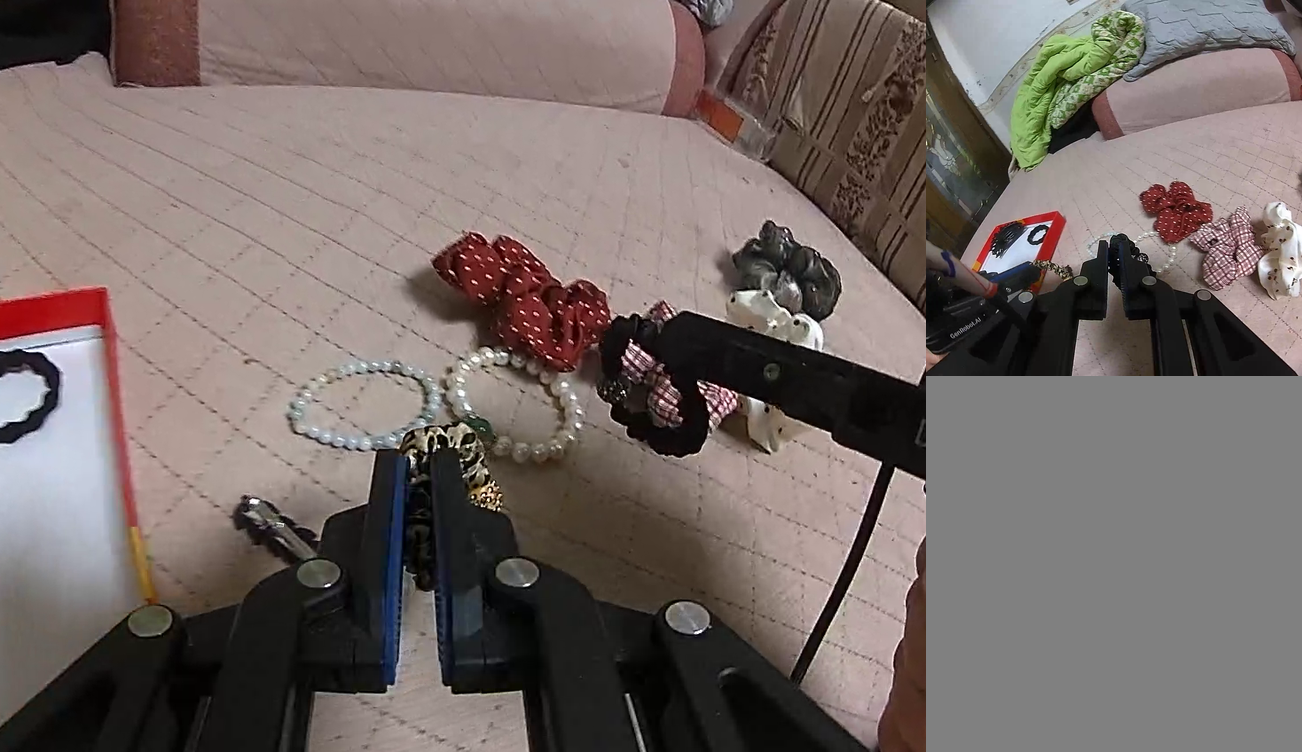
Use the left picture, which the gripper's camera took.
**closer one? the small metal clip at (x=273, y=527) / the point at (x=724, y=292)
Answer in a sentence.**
I'd say the small metal clip at (x=273, y=527).

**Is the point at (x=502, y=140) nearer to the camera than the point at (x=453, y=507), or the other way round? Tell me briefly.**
Closer: the point at (x=453, y=507)

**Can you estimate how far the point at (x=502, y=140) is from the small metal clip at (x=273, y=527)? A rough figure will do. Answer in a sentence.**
I get 0.41 meters.

